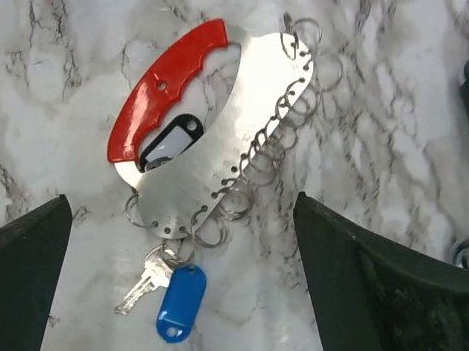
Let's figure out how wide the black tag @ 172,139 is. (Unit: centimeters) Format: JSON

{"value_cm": 1.8}

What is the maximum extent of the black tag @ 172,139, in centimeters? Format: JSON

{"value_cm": 4.9}

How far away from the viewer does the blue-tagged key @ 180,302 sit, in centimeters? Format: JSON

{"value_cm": 23.8}

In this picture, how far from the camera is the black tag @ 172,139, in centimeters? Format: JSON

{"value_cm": 25.1}

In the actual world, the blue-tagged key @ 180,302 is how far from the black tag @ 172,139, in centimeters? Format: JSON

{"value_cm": 10.0}

